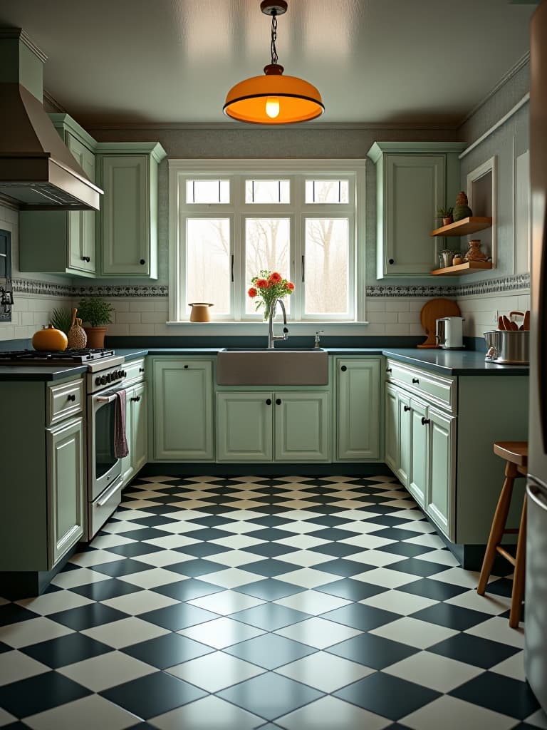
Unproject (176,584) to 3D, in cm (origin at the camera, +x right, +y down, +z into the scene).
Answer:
(-41, 92, 301)

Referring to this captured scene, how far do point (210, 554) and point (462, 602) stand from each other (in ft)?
3.93

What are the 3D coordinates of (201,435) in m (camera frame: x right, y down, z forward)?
(-0.52, 0.51, 5.15)

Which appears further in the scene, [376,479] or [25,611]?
[376,479]

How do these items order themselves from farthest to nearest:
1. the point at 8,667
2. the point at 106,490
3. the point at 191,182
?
the point at 191,182, the point at 106,490, the point at 8,667

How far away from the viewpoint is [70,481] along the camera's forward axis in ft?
10.4

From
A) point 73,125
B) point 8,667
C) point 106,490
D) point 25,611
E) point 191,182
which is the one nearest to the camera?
point 8,667

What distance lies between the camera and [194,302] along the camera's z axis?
586 cm

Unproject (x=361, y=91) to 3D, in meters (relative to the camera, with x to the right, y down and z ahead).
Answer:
(0.60, -1.88, 4.92)

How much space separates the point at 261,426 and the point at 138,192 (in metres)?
1.99

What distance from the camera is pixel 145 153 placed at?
536cm

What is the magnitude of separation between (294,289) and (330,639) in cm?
368

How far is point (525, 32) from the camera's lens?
12.9 feet

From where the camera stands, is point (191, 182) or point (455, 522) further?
point (191, 182)

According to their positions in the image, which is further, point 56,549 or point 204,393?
point 204,393

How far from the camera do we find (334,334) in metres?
5.77

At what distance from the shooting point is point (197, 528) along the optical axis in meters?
3.84

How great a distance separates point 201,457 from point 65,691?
305 centimetres

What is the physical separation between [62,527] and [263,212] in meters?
3.43

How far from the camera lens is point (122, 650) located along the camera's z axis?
2.40 metres

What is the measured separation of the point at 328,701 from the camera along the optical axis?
2061 mm

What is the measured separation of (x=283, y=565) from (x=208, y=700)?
120 centimetres

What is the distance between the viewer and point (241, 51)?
4223 millimetres
